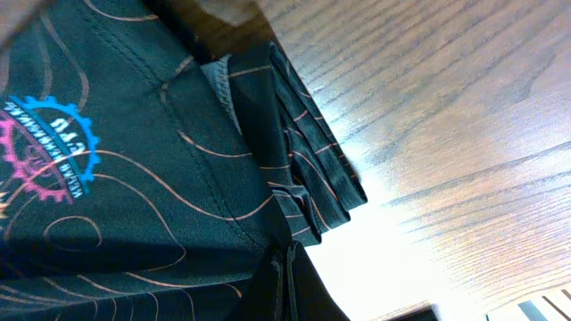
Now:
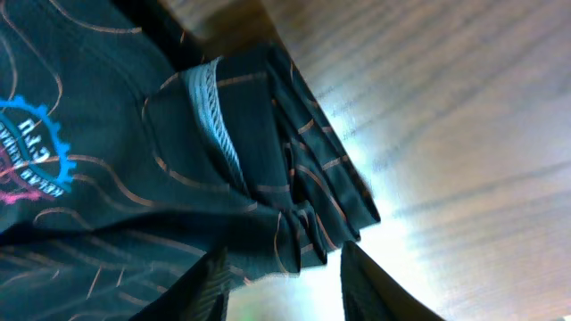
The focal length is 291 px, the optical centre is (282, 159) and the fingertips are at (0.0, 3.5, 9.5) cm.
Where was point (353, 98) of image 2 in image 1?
[359, 102]
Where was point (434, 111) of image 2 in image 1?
[424, 112]
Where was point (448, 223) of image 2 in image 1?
[436, 209]
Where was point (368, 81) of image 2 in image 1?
[371, 87]
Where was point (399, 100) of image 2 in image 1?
[396, 103]
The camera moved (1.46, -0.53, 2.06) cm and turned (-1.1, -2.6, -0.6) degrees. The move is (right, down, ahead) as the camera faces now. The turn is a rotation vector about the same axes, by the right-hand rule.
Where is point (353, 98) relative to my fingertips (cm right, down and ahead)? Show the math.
Same point in image 1: (359, 102)
Lens distortion: small
Without the rotation = (359, 102) rotated by (1.1, 2.6, 0.6) degrees = (374, 96)
Parallax in x = 374 - 353 = 21 px
Pixels from centre = 374 - 282 = 92 px
Depth = (focal length * move right - pixels from centre * move ahead) / parallax = (291 * 1.46 - 92 * 2.06) / 21 = (424.86 - 189.52) / 21 = 235.34 / 21 = 11.2 cm
Right of the camera = (x - centre x) * depth / focal length = (353 - 282) * 11.2 / 291 = 2.7 cm
Down from the camera = (y - centre y) * depth / focal length = (98 - 159) * 11.2 / 291 = -2.3 cm
Offset = (right, down, depth) - fingertips = (2.7, -2.3, 11.2) - (0.0, 3.5, 9.5) = (2.7, -5.8, 1.7) cm
Would the fingertips close on that exact spot? no
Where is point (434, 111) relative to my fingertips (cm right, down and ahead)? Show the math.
Same point in image 1: (424, 112)
Lens distortion: small
Without the rotation = (424, 112) rotated by (1.1, 2.6, 0.6) degrees = (442, 107)
Parallax in x = 442 - 434 = 8 px, too small to triangulate
Depth ~ 11.9 cm
Right of the camera = (x - centre x) * depth / focal length = (434 - 282) * 11.9 / 291 = 6.2 cm
Down from the camera = (y - centre y) * depth / focal length = (111 - 159) * 11.9 / 291 = -2.0 cm
Offset = (right, down, depth) - fingertips = (6.2, -2.0, 11.9) - (0.0, 3.5, 9.5) = (6.2, -5.5, 2.4) cm
Would the fingertips close on that exact spot? no
